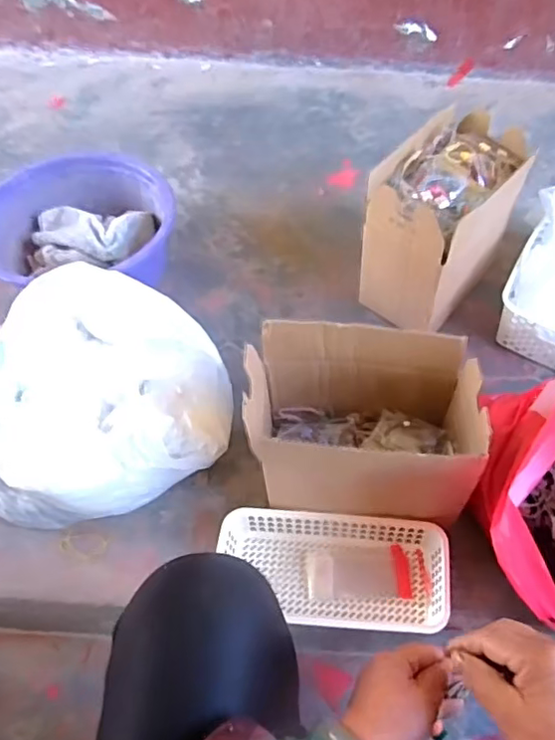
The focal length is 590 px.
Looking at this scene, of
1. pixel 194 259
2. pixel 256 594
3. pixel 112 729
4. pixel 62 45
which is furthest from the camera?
pixel 62 45

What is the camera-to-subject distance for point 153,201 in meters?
1.03

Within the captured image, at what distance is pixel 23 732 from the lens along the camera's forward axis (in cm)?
78.6

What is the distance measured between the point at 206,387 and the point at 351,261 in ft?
1.25

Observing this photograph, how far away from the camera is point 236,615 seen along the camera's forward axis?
435 mm

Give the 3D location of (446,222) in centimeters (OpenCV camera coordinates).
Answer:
(22.2, -18.7, 76.1)

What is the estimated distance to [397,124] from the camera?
4.262ft

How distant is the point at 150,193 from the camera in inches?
40.24

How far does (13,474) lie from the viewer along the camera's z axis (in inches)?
26.38

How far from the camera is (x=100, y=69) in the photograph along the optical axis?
1.40m

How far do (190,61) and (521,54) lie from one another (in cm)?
74.0

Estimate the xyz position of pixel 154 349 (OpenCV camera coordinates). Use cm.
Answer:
(-15.3, -2.1, 78.9)

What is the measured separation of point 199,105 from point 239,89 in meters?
0.10

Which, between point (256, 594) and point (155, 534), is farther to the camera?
point (155, 534)

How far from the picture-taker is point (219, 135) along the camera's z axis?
1.27 m

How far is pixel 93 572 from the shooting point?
72.3 cm

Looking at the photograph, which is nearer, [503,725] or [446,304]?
[503,725]

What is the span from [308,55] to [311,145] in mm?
300

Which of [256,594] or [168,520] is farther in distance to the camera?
[168,520]

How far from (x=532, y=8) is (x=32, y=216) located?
107.0 centimetres

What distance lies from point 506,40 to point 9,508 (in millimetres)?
1334

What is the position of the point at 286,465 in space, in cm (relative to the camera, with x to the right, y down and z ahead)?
(1.3, 10.3, 60.9)

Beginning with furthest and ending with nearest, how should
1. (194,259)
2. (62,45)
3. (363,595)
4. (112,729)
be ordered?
(62,45) → (194,259) → (363,595) → (112,729)
